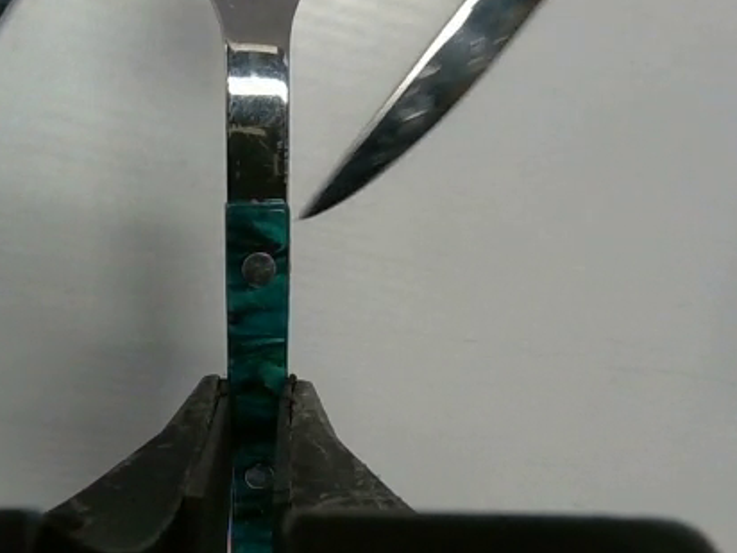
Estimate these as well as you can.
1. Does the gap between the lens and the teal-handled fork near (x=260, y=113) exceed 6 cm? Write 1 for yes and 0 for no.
1
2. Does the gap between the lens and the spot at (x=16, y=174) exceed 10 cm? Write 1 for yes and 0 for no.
1
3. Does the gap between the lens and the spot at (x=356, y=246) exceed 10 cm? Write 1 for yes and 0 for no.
1
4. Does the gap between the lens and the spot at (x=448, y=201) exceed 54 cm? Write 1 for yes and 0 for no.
0
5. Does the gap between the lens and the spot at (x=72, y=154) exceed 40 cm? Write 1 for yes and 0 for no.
0
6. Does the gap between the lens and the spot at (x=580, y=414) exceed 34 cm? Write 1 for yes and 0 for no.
0
